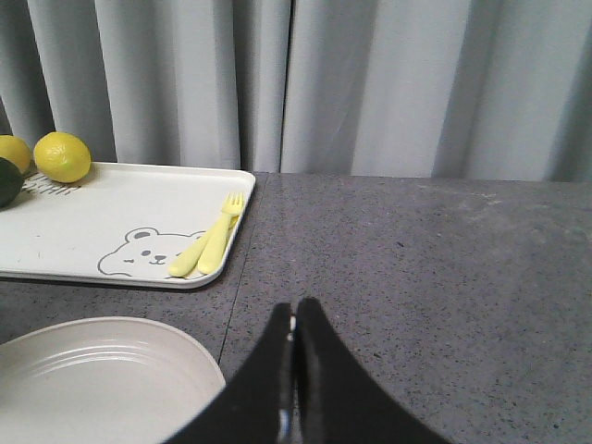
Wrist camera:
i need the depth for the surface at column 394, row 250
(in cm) Estimated at 50.6 cm.
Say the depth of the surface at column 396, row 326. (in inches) Approximately 15.6 in.
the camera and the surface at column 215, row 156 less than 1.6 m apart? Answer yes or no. Yes.
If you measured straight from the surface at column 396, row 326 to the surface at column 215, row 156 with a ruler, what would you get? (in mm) Looks like 402 mm.
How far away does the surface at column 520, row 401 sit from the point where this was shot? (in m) It's 0.330 m away.
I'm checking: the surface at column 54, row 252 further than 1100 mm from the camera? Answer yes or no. No.
